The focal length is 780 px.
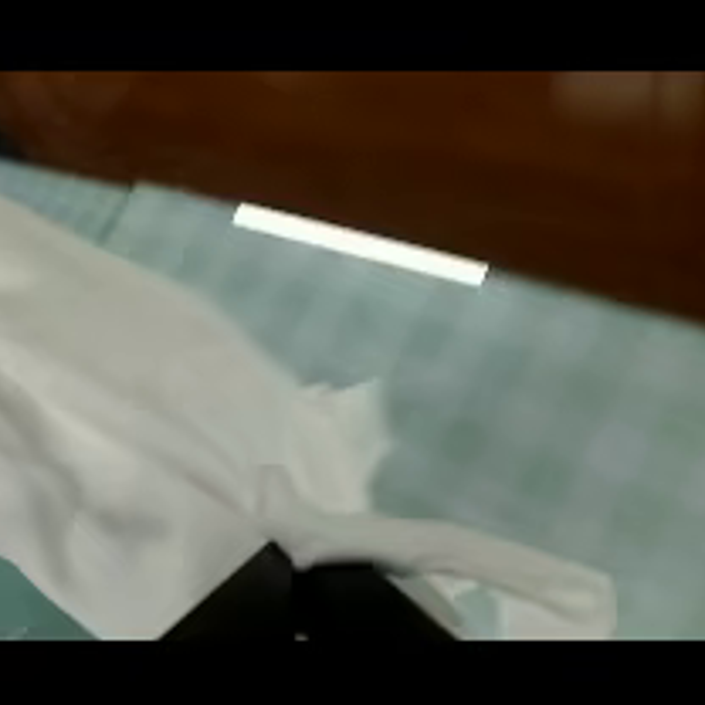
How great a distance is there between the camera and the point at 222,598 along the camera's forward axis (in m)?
0.14

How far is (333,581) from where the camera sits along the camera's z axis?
155 mm

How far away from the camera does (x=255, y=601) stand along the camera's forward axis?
0.468 ft

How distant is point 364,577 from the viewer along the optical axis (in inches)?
6.19
